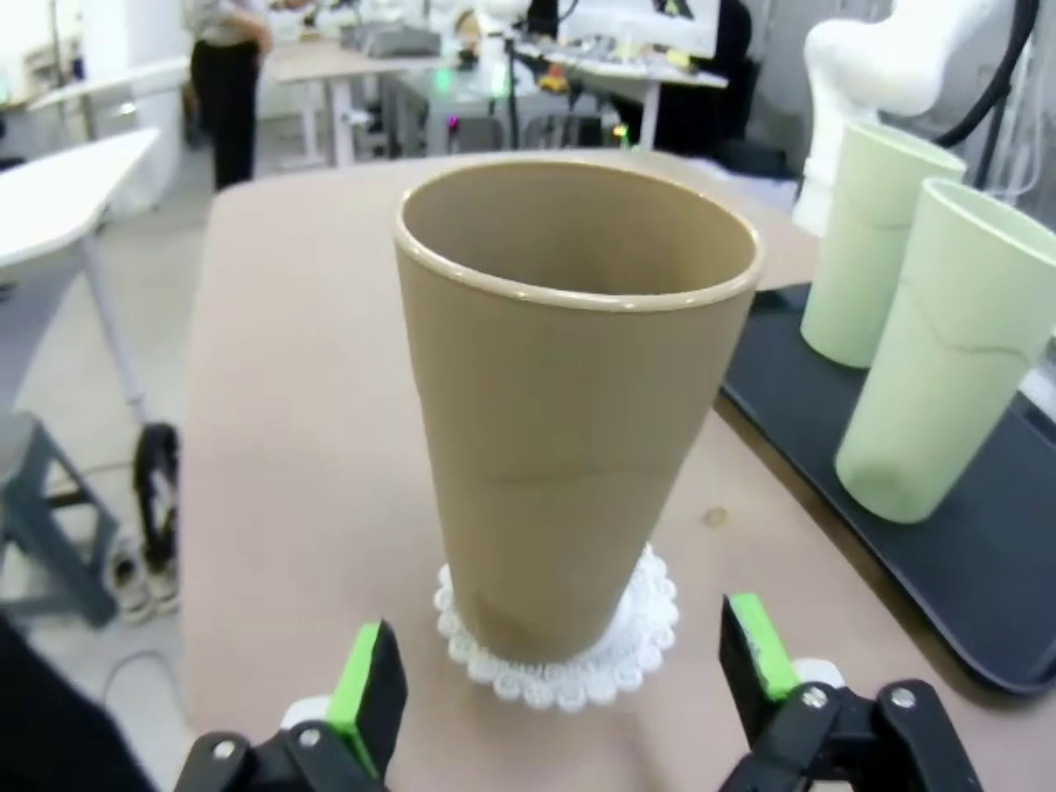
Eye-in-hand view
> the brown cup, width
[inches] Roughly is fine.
About 3 inches, judging by the image.
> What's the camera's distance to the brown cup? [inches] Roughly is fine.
The camera is 4 inches from the brown cup.
